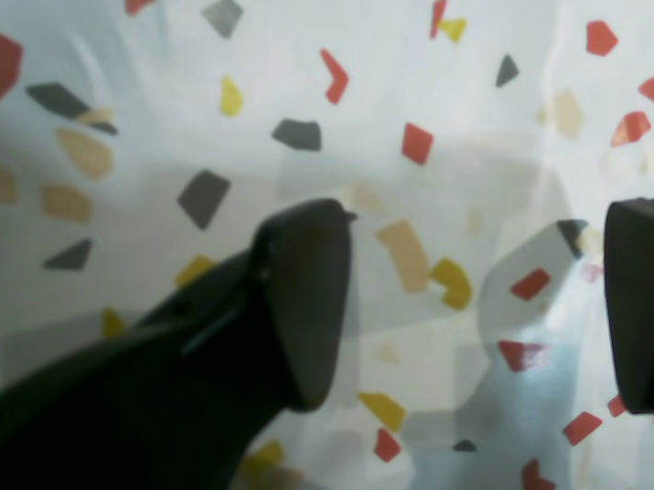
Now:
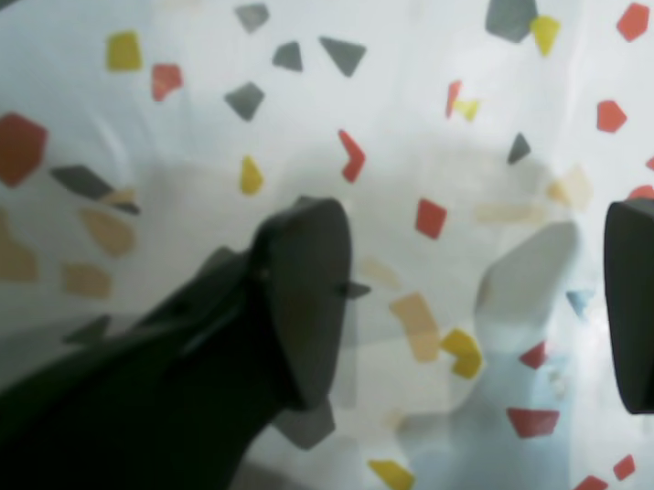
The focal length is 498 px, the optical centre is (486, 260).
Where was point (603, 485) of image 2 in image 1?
[597, 422]
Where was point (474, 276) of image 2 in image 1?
[463, 204]
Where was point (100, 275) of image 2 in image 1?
[79, 198]
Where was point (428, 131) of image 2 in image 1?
[413, 52]
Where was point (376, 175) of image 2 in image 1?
[360, 99]
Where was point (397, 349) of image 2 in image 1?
[385, 278]
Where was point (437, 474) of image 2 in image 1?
[428, 407]
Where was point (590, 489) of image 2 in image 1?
[584, 425]
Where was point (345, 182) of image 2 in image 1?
[328, 104]
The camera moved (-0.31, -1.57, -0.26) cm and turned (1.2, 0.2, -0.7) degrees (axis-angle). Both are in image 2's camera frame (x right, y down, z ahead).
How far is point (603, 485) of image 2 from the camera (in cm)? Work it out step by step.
Match in image 1: (597, 422)
Lens distortion: small
With the camera's turn undone = (597, 422) rotated by (-1.2, -0.2, 0.7) degrees = (594, 435)
Parallax in y = 435 - 485 = -50 px
Pixels from centre = 435 - 260 = 175 px
Depth = (focal length * move down - pixels from centre * move ahead) / parallax = (498 * (-1.57) - 175 * (-0.26)) / (-50) = (-781.86 - (-45.5)) / (-50) = -736.36 / (-50) = 14.7 cm
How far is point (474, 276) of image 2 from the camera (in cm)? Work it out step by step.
Match in image 1: (463, 204)
Lens distortion: small
With the camera's turn undone = (463, 204) rotated by (-1.2, -0.2, 0.7) degrees = (462, 214)
Parallax in y = 214 - 276 = -62 px
Pixels from centre = 214 - 260 = -46 px
Depth = (focal length * move down - pixels from centre * move ahead) / parallax = (498 * (-1.57) - (-46) * (-0.26)) / (-62) = (-781.86 - 11.96) / (-62) = -793.82 / (-62) = 12.8 cm
